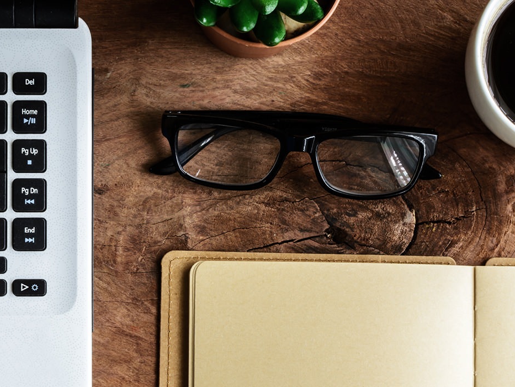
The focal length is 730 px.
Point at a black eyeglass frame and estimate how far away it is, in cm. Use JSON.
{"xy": [288, 142], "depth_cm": 38.1}
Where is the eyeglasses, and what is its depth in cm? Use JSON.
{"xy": [287, 132], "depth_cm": 38.1}
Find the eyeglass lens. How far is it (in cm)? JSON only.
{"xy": [369, 163], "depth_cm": 39.4}
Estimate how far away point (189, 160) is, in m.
0.39
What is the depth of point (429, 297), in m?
0.39
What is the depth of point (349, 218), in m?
0.40
